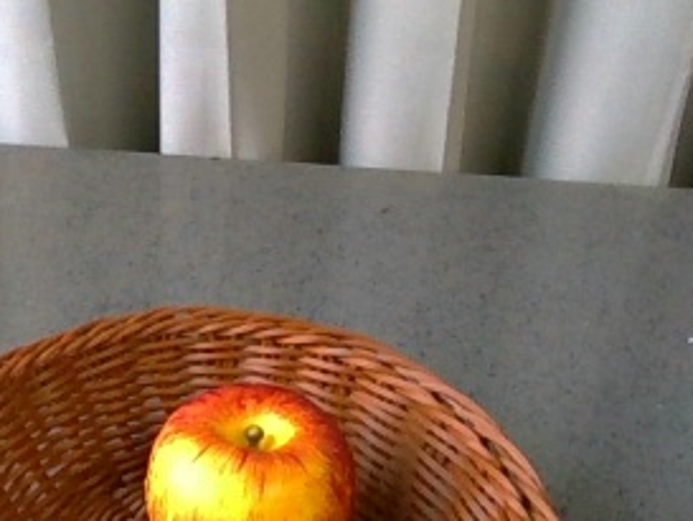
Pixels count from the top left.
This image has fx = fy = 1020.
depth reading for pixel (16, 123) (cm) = 68.8
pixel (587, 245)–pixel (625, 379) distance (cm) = 13.4
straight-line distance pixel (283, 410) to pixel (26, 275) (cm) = 26.4
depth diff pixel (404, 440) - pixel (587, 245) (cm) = -24.3
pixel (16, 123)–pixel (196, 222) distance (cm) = 16.9
